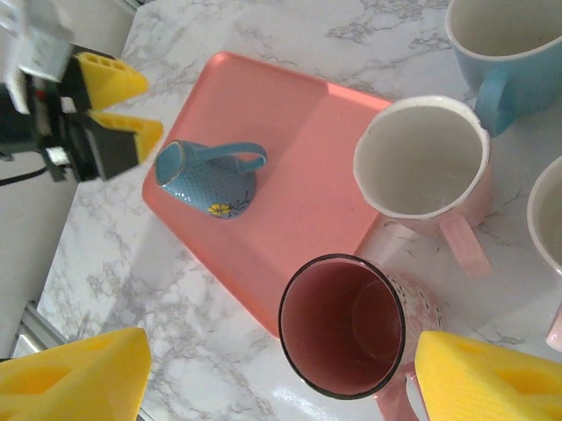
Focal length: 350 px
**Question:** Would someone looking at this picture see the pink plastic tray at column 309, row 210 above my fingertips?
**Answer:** Yes.

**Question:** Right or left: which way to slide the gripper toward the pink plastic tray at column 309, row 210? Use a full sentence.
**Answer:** The lateral correction needed for the pink plastic tray at column 309, row 210 is to the right.

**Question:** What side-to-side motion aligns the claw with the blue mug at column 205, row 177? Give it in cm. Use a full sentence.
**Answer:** Measured left/right from the fingertips, the blue mug at column 205, row 177 sits 8.6 cm left.

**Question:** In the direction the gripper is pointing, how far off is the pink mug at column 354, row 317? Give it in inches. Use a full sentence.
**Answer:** Along the tool axis, the pink mug at column 354, row 317 sits beyond the tool tip by 7.1 in.

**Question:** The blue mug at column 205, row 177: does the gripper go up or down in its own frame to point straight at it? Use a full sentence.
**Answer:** In the tool frame, pointing straight at the blue mug at column 205, row 177 requires the gripper to move down.

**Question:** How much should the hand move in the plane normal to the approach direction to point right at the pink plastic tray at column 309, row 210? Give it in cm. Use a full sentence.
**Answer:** The alignment correction needed for the pink plastic tray at column 309, row 210 in the end effector's frame is 2.8 cm right and 8.5 cm down.

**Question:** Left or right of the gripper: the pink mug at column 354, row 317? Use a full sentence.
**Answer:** With the gripper as reference, the pink mug at column 354, row 317 sits to the right.

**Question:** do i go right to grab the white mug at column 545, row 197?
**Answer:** Yes

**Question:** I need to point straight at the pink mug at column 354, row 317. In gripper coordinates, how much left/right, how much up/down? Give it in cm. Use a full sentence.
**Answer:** The alignment correction needed for the pink mug at column 354, row 317 in the gripper's frame is 6.5 cm right and 14.9 cm down.

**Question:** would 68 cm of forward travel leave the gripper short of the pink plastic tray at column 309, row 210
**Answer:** No

